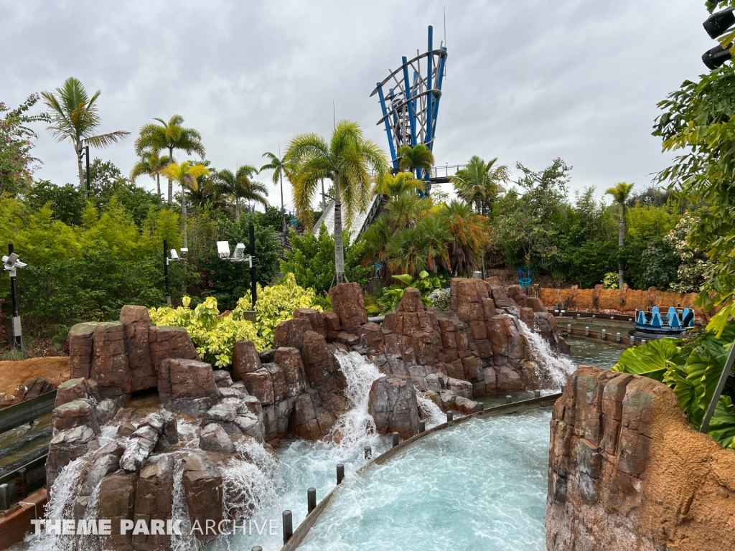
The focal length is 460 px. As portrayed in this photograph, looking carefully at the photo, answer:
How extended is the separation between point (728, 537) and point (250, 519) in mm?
6242

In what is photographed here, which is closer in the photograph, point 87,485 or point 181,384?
point 87,485

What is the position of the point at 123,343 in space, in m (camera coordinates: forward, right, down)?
(8.99, -4.77, 1.32)

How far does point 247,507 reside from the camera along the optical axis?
7.30m

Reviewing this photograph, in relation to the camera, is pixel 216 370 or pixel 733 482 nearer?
pixel 733 482

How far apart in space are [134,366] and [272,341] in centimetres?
370

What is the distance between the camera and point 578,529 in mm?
5500

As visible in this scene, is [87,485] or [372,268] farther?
[372,268]

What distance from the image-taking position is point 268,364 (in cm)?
1062

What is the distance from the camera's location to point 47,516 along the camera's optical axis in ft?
22.2

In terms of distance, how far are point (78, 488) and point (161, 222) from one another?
1512cm

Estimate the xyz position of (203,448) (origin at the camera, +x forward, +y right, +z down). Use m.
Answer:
(7.64, -2.72, 2.86)

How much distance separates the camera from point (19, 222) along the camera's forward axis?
14.8 m

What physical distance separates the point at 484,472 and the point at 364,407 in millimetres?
3559

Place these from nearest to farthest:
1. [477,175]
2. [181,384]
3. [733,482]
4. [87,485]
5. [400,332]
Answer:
[733,482] < [87,485] < [181,384] < [400,332] < [477,175]

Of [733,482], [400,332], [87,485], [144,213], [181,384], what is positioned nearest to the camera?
[733,482]

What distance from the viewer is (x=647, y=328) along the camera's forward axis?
19719mm

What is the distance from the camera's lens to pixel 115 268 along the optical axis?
15.5m

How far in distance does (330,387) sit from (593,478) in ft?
24.3

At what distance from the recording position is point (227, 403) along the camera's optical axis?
8672mm

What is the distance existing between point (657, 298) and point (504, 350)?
50.5 feet

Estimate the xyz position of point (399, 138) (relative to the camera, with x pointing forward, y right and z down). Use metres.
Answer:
(42.06, 2.92, -12.49)

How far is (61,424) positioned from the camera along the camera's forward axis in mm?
7262
